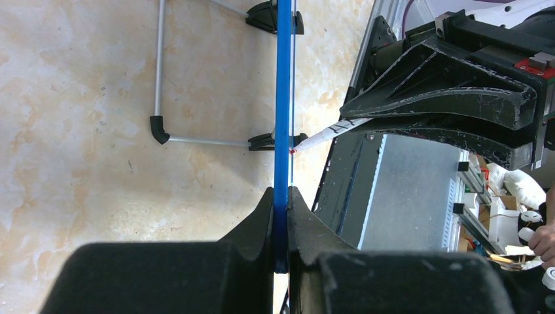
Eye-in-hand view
Question: Does the surface at (234, 46) lie farther from the camera than the surface at (303, 120)? Return a boolean.
Answer: false

Question: Does the surface at (233, 30) lie farther from the camera than the surface at (361, 105)? Return a boolean.
Answer: true

Question: Does the surface at (499, 21) lie farther from the camera than the surface at (370, 230)? Return a boolean.
Answer: false

Question: So how far away from us is the surface at (151, 105) in this picture? Report lengths in cm.
Answer: I'd estimate 25.3 cm.

